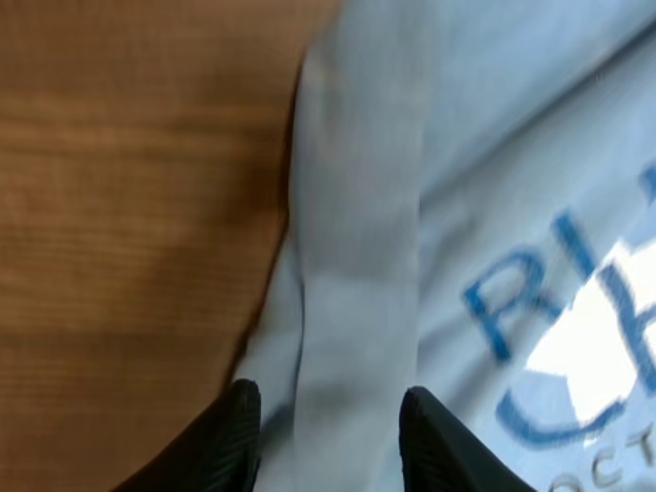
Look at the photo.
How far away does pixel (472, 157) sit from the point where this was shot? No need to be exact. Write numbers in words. one hundred thirty-nine millimetres
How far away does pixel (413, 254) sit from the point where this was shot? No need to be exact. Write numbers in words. one hundred forty-one millimetres
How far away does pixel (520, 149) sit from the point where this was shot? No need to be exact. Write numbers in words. one hundred thirty-seven millimetres
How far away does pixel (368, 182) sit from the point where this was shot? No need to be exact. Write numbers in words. one hundred thirty-six millimetres
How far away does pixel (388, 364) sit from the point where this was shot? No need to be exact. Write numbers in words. one hundred forty-three millimetres
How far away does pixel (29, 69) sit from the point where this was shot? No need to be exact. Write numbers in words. one hundred twenty-nine millimetres
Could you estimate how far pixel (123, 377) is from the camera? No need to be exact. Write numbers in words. one hundred fifty millimetres
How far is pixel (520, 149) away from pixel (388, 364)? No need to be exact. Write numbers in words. seventy-nine millimetres
